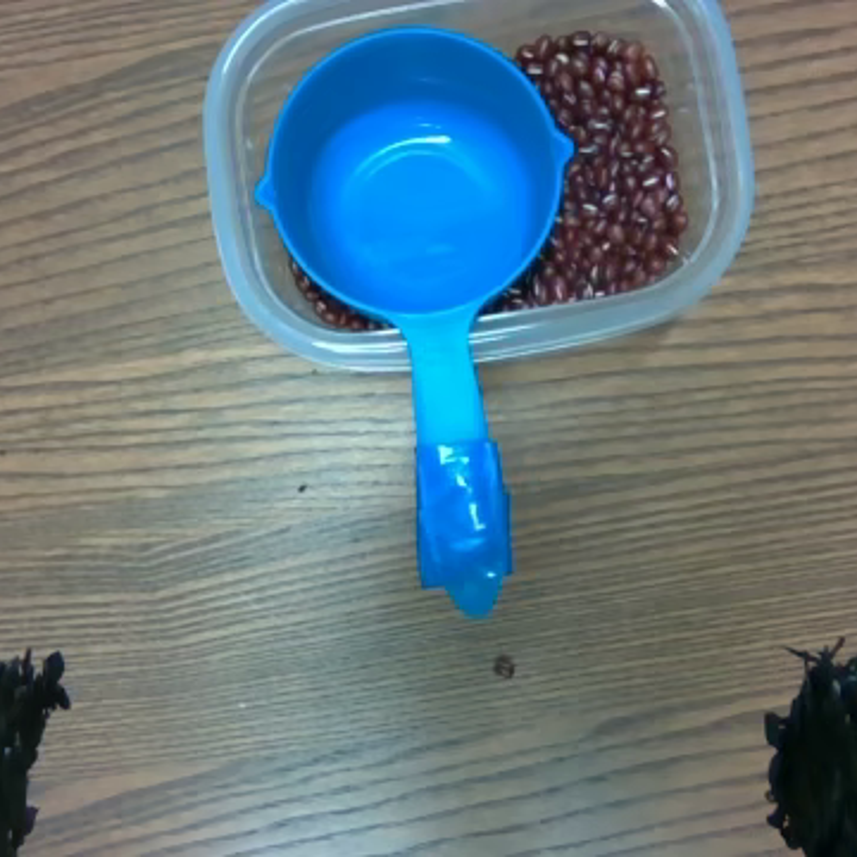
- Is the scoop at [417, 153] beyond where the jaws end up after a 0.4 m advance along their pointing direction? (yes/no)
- no
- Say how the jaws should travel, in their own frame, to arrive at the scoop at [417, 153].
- 0.002 m left; 0.046 m up; 0.210 m forward
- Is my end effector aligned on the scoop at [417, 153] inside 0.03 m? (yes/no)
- no
